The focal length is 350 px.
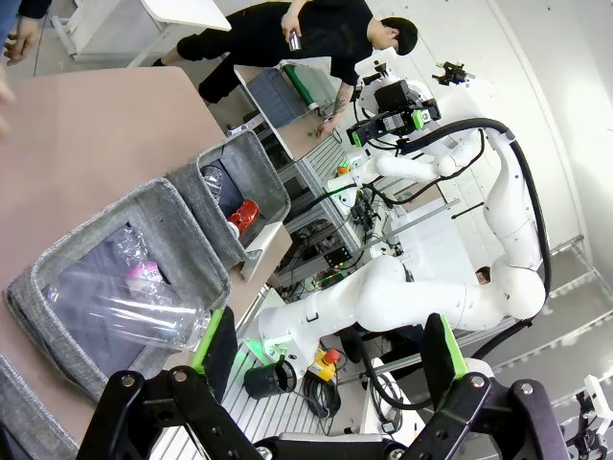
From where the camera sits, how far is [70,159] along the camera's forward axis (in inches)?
18.21

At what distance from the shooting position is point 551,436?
6.5cm

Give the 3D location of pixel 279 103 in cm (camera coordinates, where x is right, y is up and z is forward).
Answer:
(-14.1, 67.8, 170.9)

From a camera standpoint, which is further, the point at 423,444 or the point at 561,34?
the point at 561,34

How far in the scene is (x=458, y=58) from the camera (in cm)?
259.0

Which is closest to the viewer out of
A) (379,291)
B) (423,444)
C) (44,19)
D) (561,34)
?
(423,444)

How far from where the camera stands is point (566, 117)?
2.222 meters

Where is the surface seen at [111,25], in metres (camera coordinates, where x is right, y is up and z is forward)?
(-1.160, 1.248, 1.566)

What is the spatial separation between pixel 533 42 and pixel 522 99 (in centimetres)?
59.5

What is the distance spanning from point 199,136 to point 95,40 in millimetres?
1575

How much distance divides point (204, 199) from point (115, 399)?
52.7cm

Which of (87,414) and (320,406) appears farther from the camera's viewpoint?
(320,406)

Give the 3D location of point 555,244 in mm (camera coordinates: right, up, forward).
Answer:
(2619, -103, 3005)

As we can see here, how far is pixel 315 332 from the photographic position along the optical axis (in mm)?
858

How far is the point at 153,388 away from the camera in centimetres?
9.9

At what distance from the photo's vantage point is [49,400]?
0.297m

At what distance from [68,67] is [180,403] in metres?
2.118

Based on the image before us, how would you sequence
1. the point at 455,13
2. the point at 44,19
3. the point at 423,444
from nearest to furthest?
the point at 423,444 < the point at 44,19 < the point at 455,13

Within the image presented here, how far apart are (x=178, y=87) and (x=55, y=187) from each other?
1.629 feet

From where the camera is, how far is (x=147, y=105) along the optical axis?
0.676m

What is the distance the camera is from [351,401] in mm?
1191

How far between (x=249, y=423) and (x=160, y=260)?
45.3cm

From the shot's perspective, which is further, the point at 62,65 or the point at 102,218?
the point at 62,65
